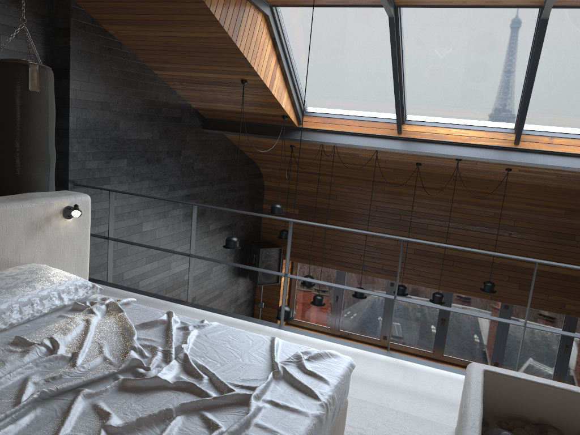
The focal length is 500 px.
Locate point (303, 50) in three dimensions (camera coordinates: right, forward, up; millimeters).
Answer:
(152, 5729, 1891)

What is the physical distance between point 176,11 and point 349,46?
1.96 m

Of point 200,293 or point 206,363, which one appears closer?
point 206,363

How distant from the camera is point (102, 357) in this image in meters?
2.13

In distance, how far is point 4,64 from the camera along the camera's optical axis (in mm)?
3534

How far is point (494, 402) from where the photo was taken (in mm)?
2487

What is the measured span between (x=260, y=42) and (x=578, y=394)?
422 centimetres

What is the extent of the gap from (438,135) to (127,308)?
4.41 meters

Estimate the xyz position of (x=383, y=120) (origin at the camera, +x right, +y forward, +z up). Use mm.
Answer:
(1154, 6181, 1183)

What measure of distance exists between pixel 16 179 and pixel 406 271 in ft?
20.8

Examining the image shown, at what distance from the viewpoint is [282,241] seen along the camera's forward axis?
364 inches

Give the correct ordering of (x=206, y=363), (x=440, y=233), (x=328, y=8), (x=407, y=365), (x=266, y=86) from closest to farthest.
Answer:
(x=206, y=363) → (x=407, y=365) → (x=328, y=8) → (x=266, y=86) → (x=440, y=233)

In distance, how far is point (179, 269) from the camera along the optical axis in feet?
22.8

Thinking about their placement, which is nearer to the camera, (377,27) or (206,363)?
(206,363)

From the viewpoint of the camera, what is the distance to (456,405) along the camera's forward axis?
10.6 ft

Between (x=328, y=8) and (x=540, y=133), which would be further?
(x=540, y=133)

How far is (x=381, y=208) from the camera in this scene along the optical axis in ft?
27.8

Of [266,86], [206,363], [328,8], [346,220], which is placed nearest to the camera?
[206,363]

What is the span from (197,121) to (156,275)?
2.14m

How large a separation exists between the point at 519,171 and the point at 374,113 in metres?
1.96

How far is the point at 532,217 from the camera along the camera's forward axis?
7.58m

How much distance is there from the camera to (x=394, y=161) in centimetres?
701

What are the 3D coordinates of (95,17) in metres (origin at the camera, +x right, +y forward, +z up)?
(-1.88, 4.85, 1.92)
